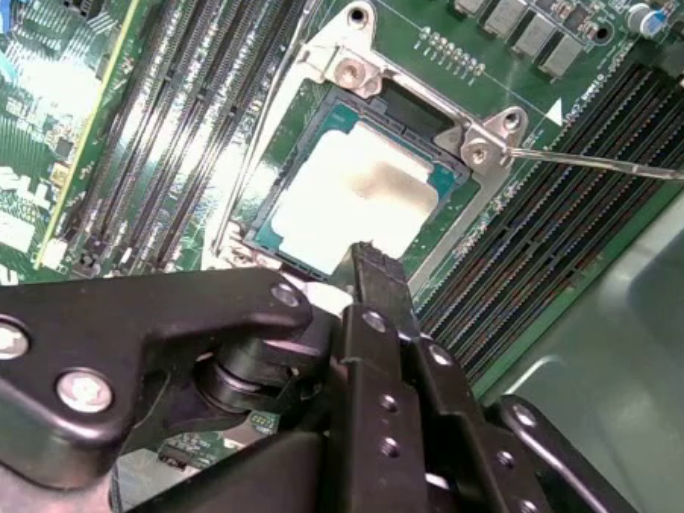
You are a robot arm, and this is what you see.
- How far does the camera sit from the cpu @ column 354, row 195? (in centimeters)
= 18.4
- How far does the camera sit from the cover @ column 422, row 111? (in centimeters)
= 17.6
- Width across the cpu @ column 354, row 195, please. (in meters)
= 0.042
